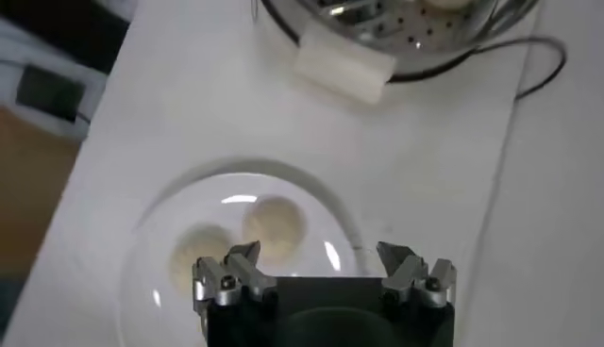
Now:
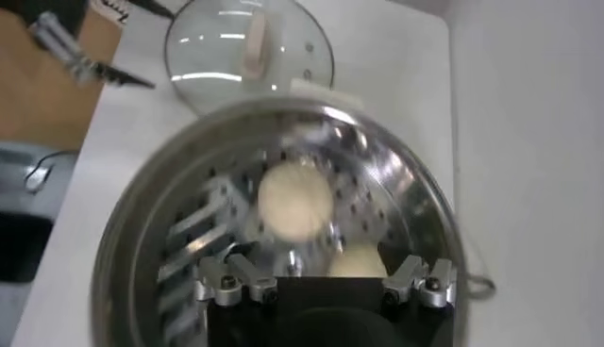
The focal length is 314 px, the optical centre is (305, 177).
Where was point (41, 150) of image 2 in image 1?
out of view
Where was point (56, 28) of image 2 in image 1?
out of view
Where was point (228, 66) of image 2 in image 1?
out of view
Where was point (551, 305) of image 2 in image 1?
out of view
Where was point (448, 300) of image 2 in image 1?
on the gripper
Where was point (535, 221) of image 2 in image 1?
out of view
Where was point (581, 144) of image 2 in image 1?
out of view
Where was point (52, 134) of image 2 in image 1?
out of view
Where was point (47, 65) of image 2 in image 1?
out of view
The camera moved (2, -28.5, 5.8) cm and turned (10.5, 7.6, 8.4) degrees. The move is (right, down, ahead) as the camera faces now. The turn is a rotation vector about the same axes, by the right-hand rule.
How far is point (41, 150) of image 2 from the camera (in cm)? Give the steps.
Same point in image 1: out of view, so can't triangulate
Depth by eye ≈ 86.7 cm
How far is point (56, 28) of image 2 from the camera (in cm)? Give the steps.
Same point in image 1: out of view, so can't triangulate
Depth by eye ≈ 29.5 cm
